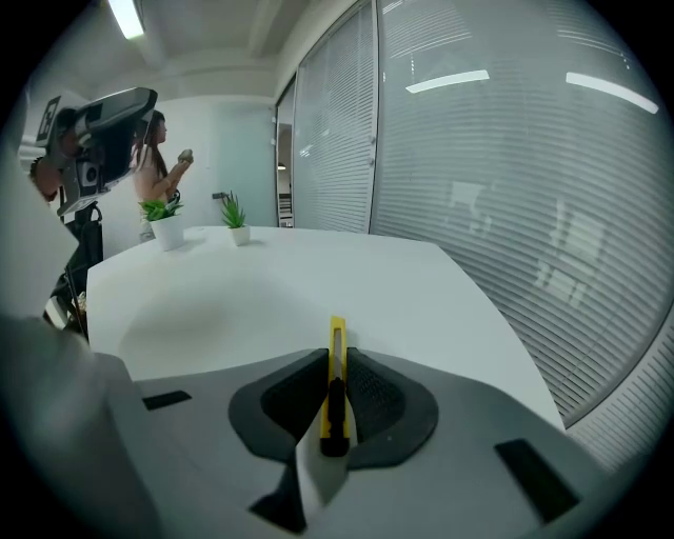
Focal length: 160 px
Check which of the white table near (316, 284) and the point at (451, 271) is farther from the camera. The point at (451, 271) is the more distant one.
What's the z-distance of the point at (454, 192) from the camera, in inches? 15.3 in, roughly.
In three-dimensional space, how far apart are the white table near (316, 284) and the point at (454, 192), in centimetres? ~49.1 cm
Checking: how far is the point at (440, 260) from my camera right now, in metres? 0.331 m, roughly.
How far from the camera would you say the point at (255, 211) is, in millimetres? 2061 mm from the camera.
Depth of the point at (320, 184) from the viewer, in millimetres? 1003 mm.
